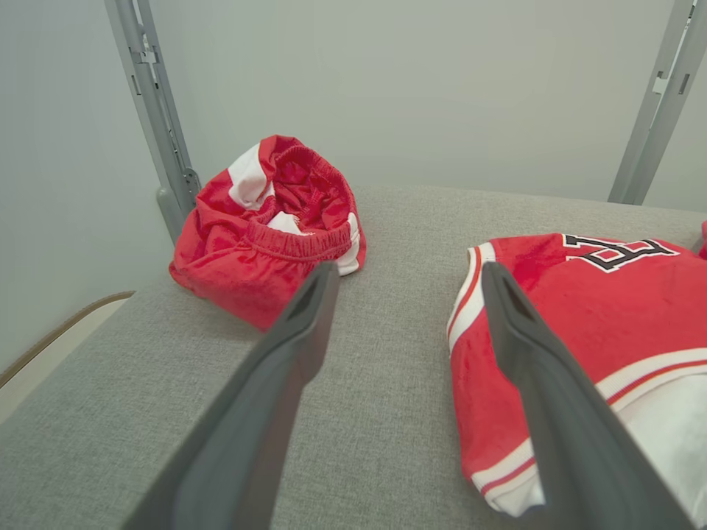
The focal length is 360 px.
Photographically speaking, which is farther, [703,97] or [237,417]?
[703,97]

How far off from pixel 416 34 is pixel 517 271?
579mm

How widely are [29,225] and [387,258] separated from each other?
0.541 metres

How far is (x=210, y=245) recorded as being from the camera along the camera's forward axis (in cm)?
27.9

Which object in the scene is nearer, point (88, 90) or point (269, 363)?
point (269, 363)

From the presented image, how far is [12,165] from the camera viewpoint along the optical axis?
0.510 m

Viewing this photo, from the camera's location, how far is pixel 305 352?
0.082 metres

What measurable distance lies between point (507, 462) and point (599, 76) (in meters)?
0.708

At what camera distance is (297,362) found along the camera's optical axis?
79 mm

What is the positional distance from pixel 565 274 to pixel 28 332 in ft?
2.324

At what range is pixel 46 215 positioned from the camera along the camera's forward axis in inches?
22.28

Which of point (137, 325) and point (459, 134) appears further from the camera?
point (459, 134)

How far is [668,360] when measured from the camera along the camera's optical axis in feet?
0.533

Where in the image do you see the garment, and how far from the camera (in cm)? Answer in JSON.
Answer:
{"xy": [630, 324], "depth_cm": 18.5}

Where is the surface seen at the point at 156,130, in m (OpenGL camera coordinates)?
(-0.399, 0.274, -0.759)

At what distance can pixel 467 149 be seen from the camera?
71.6 centimetres

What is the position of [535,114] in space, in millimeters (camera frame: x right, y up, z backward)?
(350, 291, -646)

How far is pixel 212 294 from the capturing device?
24.0 centimetres
